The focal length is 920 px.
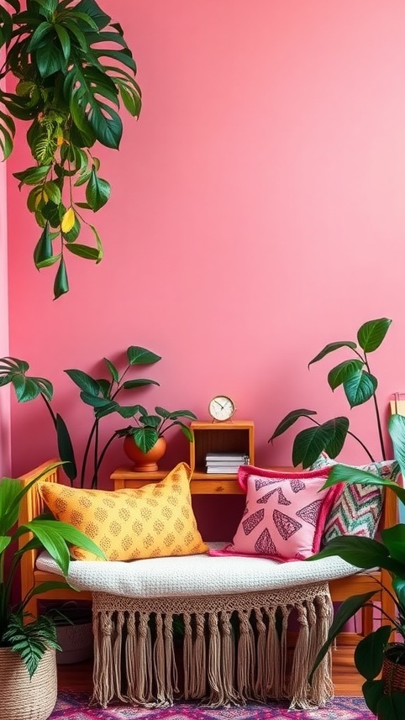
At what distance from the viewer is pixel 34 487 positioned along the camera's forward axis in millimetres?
3646

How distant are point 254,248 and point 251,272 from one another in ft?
0.35

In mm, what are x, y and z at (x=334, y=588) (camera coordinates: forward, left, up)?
(3498, -505, -871)

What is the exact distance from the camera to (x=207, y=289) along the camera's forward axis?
415cm

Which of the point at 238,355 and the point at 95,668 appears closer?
the point at 95,668

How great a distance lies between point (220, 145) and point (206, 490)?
151cm

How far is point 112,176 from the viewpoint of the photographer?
4.15m

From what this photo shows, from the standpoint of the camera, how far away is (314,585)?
134 inches

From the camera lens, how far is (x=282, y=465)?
4142 millimetres

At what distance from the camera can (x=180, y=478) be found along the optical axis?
150 inches

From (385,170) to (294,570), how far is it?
181 cm

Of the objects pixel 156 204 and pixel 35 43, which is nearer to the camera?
pixel 35 43

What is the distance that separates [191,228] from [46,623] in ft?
6.05

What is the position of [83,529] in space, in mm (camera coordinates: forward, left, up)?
(3474, 449, -640)

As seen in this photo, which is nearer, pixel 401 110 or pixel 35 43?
pixel 35 43

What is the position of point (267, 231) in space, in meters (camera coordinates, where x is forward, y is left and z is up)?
(4.11, -0.29, 0.57)

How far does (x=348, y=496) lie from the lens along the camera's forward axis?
11.9ft

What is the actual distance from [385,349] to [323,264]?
47 cm

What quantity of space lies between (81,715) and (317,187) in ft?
7.80

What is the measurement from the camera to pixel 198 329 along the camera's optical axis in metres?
4.15

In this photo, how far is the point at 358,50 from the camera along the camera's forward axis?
13.3ft
